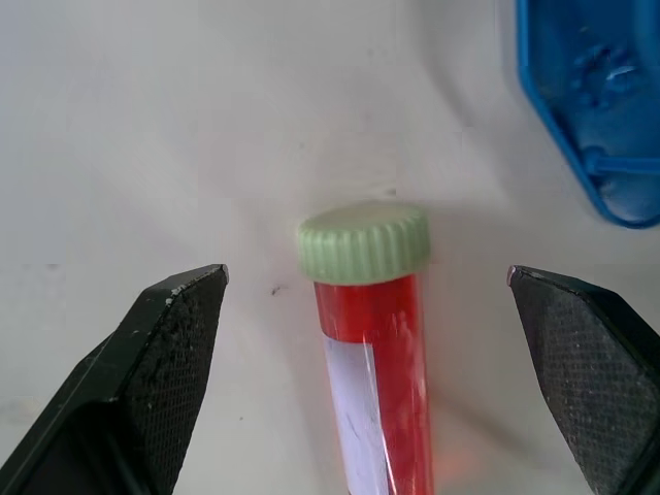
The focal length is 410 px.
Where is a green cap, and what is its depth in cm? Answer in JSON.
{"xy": [365, 242], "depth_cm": 9.8}
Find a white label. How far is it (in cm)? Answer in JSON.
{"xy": [352, 370], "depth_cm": 11.0}
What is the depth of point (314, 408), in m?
0.134
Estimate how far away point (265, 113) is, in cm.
11.0
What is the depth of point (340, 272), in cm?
10.1
